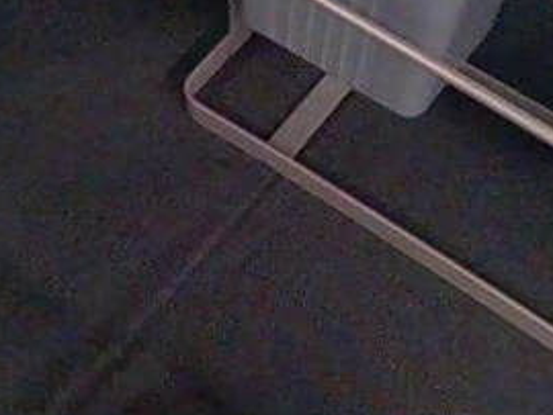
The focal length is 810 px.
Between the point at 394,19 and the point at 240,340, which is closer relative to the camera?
the point at 394,19

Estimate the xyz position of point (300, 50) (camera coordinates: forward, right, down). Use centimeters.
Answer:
(21.9, 0.6, -4.1)

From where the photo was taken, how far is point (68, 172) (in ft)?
0.842

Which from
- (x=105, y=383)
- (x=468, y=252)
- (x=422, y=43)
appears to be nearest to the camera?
(x=422, y=43)

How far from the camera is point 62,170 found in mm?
257

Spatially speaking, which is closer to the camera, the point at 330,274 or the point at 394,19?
the point at 394,19

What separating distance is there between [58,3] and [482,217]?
16.1cm

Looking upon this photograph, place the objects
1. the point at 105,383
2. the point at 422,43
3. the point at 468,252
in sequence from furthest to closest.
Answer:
the point at 468,252 > the point at 105,383 > the point at 422,43

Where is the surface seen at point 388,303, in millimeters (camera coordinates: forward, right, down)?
(241, 33, 29)

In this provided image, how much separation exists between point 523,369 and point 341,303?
0.055m

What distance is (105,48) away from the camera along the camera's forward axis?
277 mm

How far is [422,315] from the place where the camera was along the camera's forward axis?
240 millimetres

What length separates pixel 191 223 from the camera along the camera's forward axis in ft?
0.821

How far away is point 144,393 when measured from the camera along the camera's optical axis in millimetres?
229

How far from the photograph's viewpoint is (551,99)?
278mm

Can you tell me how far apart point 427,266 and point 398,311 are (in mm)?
17

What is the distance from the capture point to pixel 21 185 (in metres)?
0.254

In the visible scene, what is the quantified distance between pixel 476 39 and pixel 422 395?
0.322 feet

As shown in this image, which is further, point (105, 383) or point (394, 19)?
point (105, 383)

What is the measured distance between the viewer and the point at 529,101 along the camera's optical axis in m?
0.276

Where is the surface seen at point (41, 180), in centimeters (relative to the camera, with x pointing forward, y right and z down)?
(25.5, -7.5, -0.8)

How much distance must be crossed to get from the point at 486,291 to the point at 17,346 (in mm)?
138

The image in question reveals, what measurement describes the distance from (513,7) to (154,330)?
0.169 m
